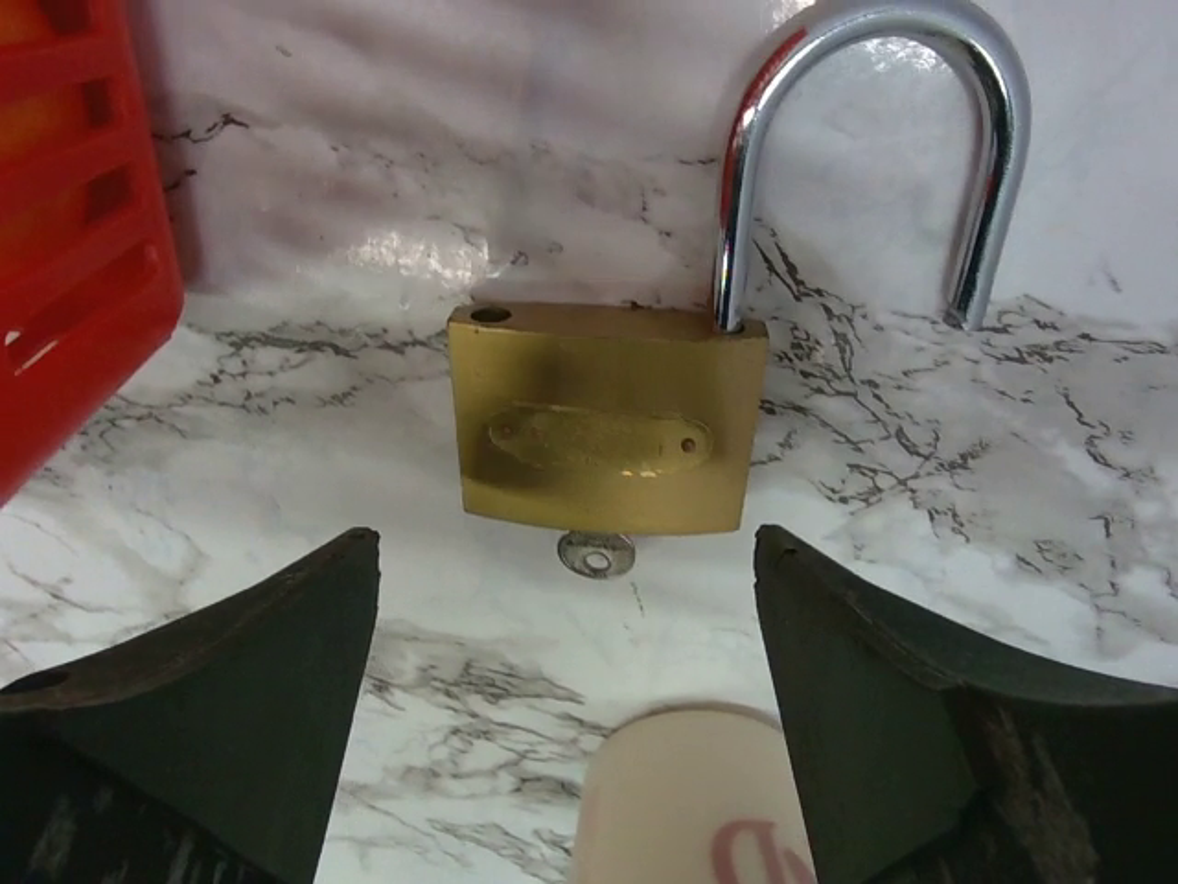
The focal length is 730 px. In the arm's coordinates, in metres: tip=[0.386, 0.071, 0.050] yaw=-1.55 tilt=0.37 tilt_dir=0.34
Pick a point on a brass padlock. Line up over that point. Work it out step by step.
Brass padlock: at (608, 418)
Going straight down, the gripper lands at: (577, 487)
Offset right in the picture ~ 0.007 m
Offset up in the picture ~ 0.018 m
Picture right, in the arm's axes = (cos(yaw), sin(yaw)) = (cos(-1.55), sin(-1.55)) = (0.021, -1.000)
Picture up, in the arm's axes = (-sin(yaw), cos(yaw)) = (1.000, 0.021)
Move = offset right * picture right + offset up * picture up = 0.007 * (0.021, -1.000) + 0.018 * (1.000, 0.021) = (0.018, -0.007) m
New position = tip + move = (0.386, 0.071) + (0.018, -0.007) = (0.404, 0.064) m
Length of the move = sqrt(0.018**2 + (-0.007)**2) = 0.019 m
Lined up already (within 0.02 m)? 0.019 < 0.02, so yes
